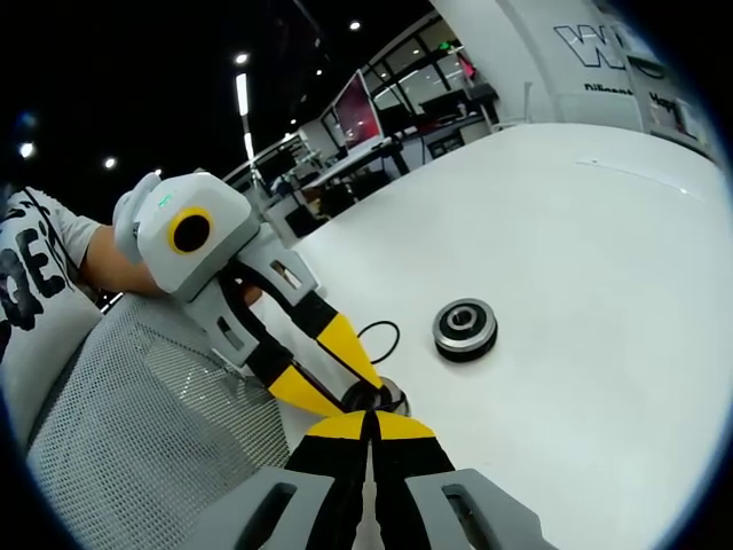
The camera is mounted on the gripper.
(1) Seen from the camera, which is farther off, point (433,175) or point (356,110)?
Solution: point (356,110)
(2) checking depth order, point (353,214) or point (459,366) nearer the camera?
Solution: point (459,366)
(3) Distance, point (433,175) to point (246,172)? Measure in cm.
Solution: 491.0
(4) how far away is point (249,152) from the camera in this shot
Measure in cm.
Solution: 377.1
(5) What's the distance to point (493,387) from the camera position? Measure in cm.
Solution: 11.9
